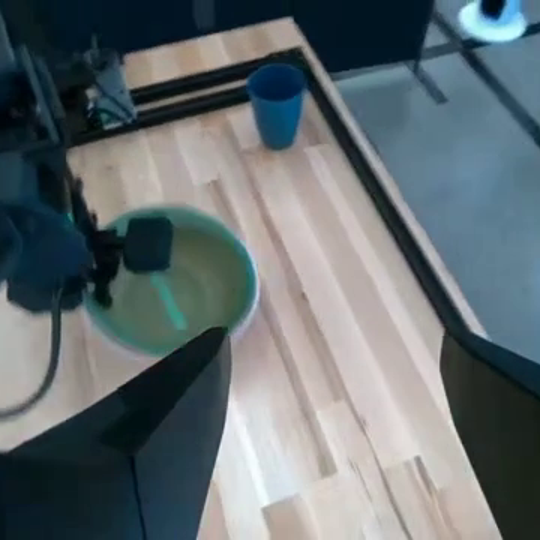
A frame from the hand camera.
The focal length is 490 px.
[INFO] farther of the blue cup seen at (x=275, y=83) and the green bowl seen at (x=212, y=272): blue cup
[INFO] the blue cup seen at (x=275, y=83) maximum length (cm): 11.6
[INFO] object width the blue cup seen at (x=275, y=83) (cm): 6.7
